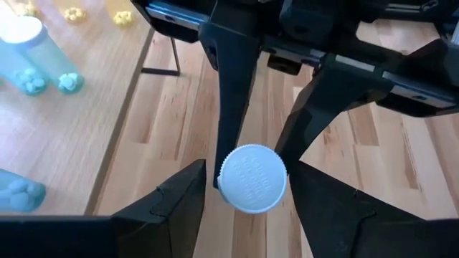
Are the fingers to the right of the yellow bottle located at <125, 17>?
Yes.
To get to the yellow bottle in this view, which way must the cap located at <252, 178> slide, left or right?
Left.
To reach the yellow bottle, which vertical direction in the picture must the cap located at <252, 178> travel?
Up.
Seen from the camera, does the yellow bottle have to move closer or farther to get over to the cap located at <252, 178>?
Closer.
